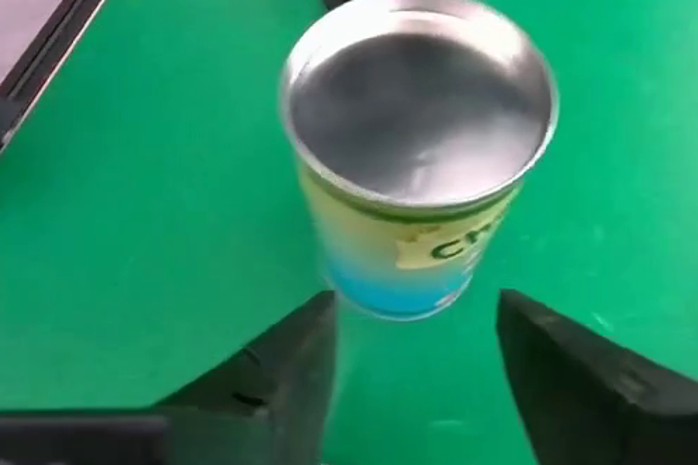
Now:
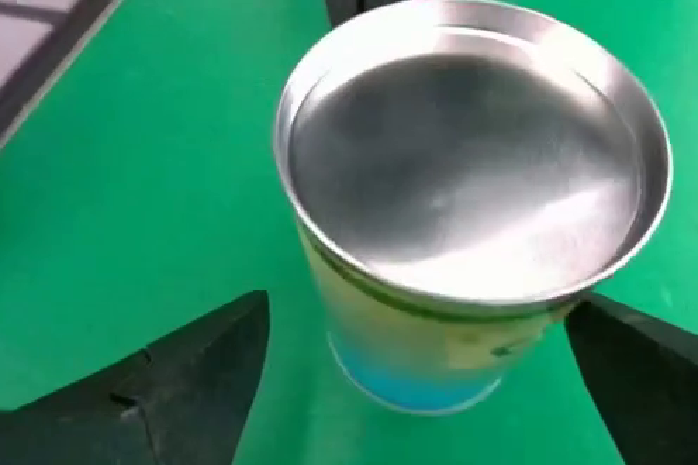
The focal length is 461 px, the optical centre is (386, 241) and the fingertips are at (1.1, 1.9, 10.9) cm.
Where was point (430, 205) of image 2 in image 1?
[401, 151]
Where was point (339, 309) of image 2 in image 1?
[340, 234]
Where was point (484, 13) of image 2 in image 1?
[442, 3]
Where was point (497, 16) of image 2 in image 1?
[450, 5]
